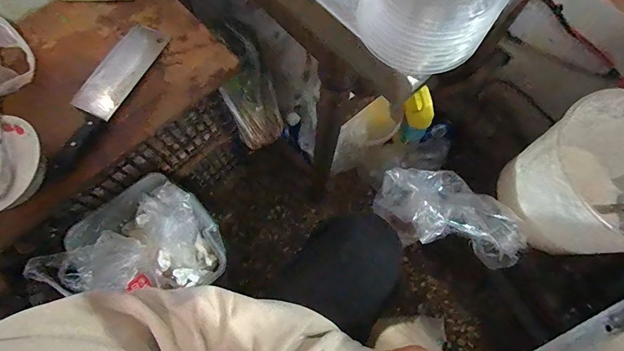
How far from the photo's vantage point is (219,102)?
2.330 ft

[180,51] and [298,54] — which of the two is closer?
[180,51]

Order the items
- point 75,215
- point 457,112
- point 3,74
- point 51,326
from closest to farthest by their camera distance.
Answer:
point 51,326 → point 3,74 → point 75,215 → point 457,112

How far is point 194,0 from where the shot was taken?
0.75m

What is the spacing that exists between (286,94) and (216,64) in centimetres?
35.0

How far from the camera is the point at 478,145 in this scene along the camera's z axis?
999mm

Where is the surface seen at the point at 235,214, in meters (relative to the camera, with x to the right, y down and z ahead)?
(-0.214, 0.110, 0.962)

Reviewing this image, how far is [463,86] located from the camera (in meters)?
0.95

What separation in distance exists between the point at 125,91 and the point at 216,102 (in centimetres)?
17.7

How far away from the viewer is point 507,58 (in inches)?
34.63

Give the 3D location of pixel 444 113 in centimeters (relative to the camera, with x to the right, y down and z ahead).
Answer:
(38.7, -18.1, 100.4)

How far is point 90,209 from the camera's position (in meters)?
0.66

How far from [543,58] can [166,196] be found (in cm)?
91.6

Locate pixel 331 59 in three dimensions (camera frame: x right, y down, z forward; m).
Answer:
(0.051, -0.298, 0.889)

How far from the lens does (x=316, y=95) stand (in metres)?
0.92

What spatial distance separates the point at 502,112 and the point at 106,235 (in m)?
0.98

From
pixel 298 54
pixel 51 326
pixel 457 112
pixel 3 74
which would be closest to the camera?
pixel 51 326

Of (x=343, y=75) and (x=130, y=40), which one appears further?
(x=343, y=75)

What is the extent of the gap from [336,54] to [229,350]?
2.366ft

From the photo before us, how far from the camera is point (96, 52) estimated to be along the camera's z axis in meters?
0.65

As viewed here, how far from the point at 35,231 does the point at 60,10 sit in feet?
1.28

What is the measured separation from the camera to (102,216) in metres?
0.66
